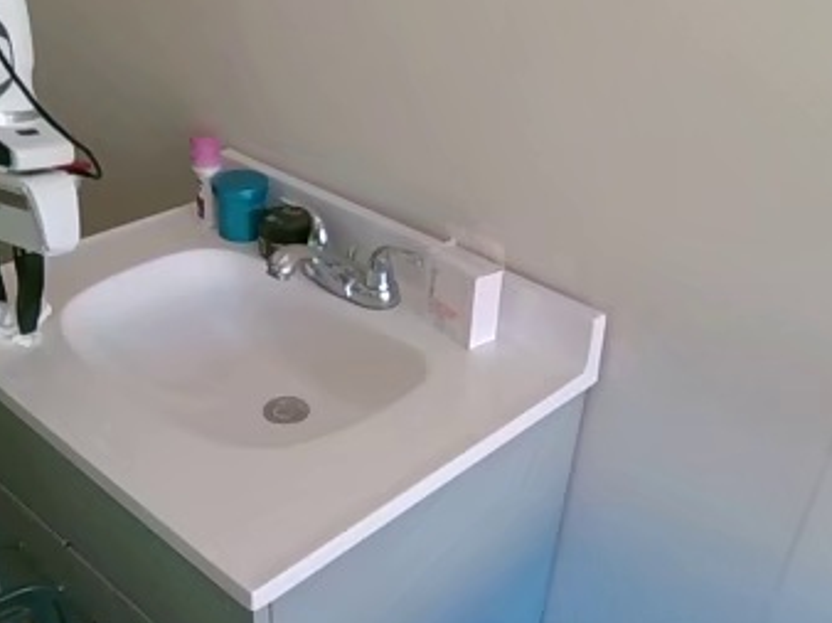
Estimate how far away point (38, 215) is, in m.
0.888
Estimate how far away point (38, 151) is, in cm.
88.0
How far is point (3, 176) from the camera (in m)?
0.891
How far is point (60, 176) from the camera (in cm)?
90.3
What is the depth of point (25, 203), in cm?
90.0
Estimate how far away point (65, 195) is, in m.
0.904
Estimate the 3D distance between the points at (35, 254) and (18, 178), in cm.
9.1
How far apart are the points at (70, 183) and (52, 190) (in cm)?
2.1
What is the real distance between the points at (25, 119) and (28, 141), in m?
0.037
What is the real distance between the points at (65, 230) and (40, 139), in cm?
8.6
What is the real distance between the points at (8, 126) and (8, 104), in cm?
2.0
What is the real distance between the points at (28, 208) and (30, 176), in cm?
3.2
